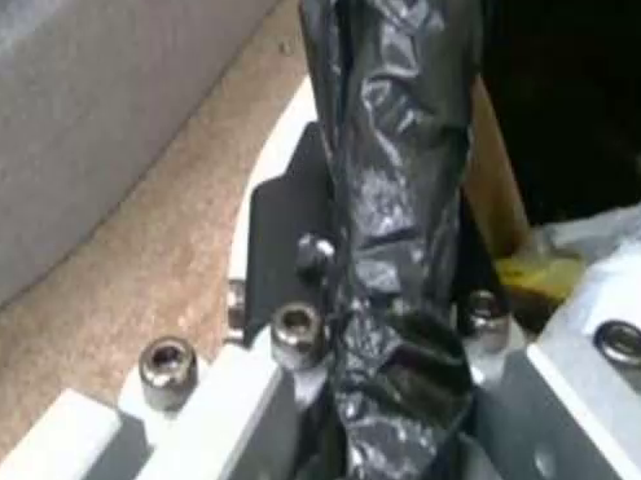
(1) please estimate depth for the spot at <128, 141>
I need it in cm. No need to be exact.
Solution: The z-distance from the camera to the spot at <128, 141> is 48cm.
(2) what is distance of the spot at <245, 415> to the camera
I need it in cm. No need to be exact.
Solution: The spot at <245, 415> has a depth from the camera of 8cm.
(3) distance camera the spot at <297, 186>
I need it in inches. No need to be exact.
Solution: The distance between the lens and the spot at <297, 186> is 5in.
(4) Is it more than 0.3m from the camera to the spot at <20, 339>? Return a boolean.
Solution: true
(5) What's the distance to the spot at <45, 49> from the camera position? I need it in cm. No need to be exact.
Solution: In camera coordinates, the spot at <45, 49> has a depth of 38cm.
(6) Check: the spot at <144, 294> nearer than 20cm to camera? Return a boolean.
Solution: false
